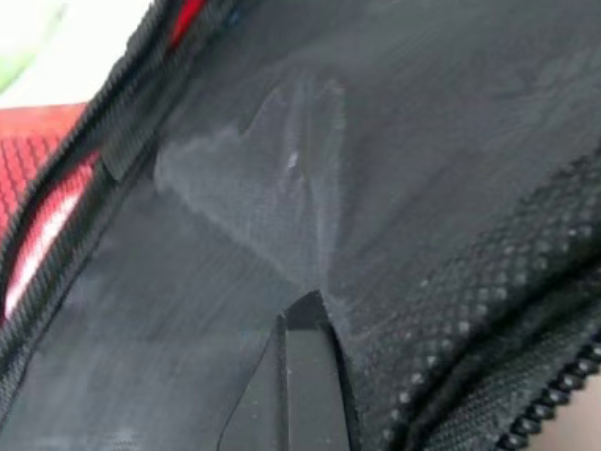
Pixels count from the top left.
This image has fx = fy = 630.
point (117, 309) observed depth - 12 cm.
point (101, 125)/point (149, 385) closer to camera - Point (149, 385).
sensor-to-point (123, 322) distance - 12 cm.
measured distance point (149, 385) to point (101, 125) - 6 cm.
viewer distance to point (106, 409) - 11 cm.
point (377, 153) depth estimate - 10 cm.
d(point (106, 409), point (377, 153)) - 7 cm.
